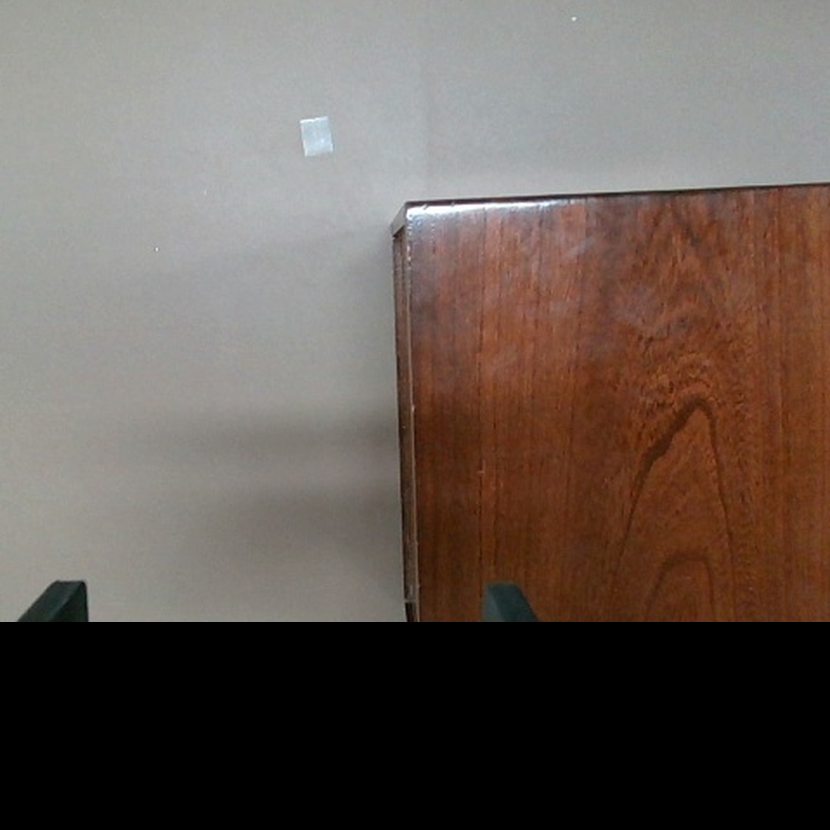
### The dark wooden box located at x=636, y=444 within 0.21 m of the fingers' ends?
no

